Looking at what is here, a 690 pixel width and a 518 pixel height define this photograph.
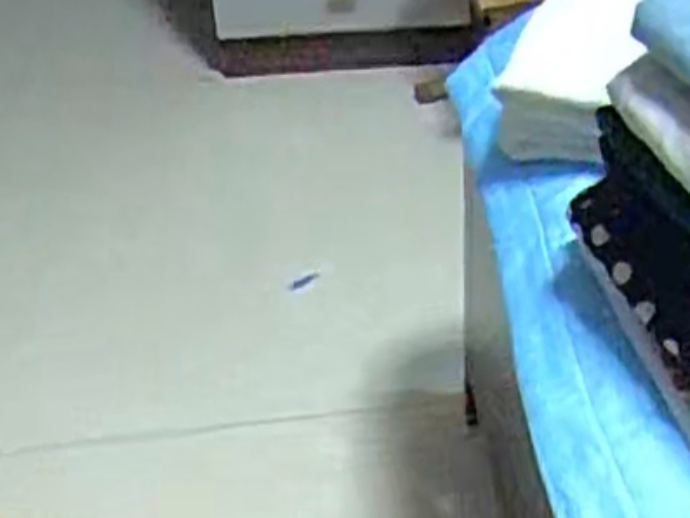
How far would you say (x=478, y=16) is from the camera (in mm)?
1739

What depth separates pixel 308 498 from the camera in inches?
57.38

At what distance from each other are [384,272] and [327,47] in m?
0.500

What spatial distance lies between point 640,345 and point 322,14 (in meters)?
1.363

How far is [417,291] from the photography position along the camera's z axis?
1656mm

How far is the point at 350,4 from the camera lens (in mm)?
1891

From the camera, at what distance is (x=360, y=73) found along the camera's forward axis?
6.436 feet

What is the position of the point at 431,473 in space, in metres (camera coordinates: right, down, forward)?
(0.108, 0.269, 1.464)

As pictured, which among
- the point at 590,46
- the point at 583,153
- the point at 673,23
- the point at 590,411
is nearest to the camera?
the point at 673,23

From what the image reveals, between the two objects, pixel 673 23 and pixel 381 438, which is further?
pixel 381 438

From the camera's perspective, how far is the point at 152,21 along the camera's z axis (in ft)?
5.517

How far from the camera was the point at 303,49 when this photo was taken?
2.000 m

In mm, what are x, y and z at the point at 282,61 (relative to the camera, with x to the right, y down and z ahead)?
(-98, -318, 1927)

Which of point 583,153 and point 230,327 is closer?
point 583,153

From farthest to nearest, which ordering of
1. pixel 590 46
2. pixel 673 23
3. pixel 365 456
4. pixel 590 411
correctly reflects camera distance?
pixel 365 456, pixel 590 46, pixel 590 411, pixel 673 23

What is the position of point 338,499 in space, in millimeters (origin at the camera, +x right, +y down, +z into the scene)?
(-8, 299, 1466)

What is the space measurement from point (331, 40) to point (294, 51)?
65 mm

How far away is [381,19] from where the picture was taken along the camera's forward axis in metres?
1.877

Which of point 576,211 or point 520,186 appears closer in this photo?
point 576,211

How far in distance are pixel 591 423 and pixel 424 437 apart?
31.42 inches

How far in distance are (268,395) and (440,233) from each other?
0.389 meters

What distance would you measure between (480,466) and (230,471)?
0.995 ft

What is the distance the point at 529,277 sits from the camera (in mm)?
770
